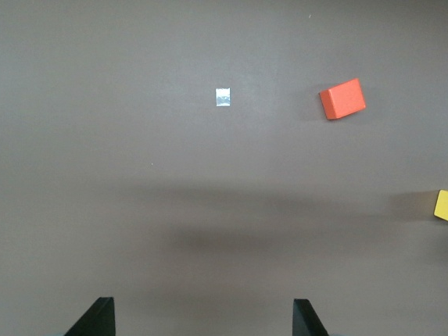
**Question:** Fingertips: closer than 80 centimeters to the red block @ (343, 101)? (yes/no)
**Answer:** yes

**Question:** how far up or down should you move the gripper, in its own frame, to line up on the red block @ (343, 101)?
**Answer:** up: 17.7 centimeters

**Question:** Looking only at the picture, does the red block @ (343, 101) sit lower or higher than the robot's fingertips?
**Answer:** higher

